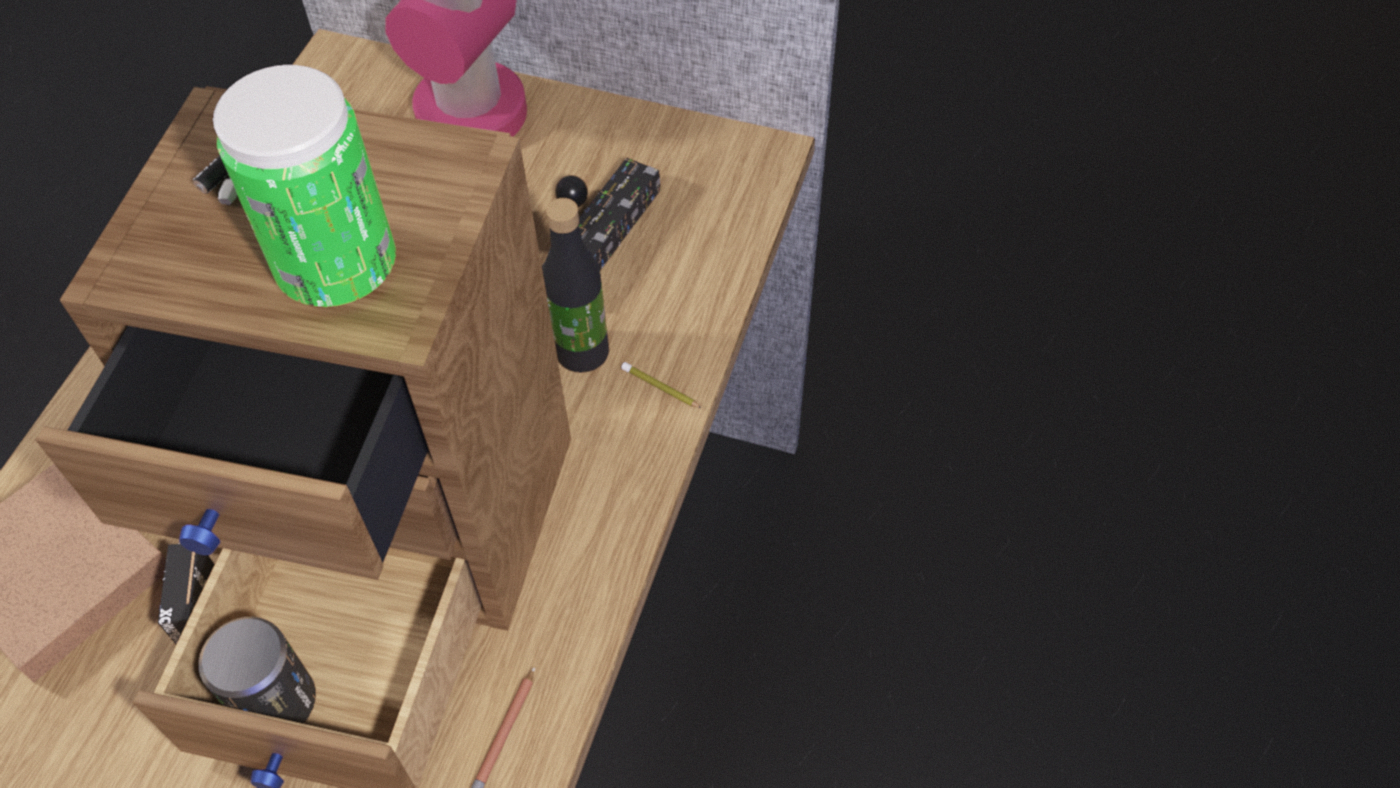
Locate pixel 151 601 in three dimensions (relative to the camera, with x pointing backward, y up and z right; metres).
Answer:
(-1.297, -0.204, -0.541)

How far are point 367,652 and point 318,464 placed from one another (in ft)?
0.94

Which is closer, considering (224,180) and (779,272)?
(224,180)

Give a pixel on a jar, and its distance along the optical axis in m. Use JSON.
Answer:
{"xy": [305, 184], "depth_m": 0.835}

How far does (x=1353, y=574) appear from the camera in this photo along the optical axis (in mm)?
2121

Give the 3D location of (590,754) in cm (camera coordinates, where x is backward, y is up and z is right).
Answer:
(-196.9, -53.9, -16.4)

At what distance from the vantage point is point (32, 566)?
1282 millimetres

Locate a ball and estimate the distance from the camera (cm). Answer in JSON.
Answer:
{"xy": [572, 189], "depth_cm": 155.1}

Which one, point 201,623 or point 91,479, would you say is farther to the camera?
point 201,623

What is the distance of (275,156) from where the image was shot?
81.5 cm

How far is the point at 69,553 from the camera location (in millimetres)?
1289

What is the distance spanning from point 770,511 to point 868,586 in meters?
0.21

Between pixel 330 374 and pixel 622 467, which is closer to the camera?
pixel 330 374

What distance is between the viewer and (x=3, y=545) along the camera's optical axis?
1.29m

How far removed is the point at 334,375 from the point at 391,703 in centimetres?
33.1

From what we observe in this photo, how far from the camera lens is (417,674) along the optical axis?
1.13 meters

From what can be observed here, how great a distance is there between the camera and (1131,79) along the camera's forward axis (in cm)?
277.2

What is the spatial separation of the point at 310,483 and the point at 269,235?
0.550ft

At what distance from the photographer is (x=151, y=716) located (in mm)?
1114
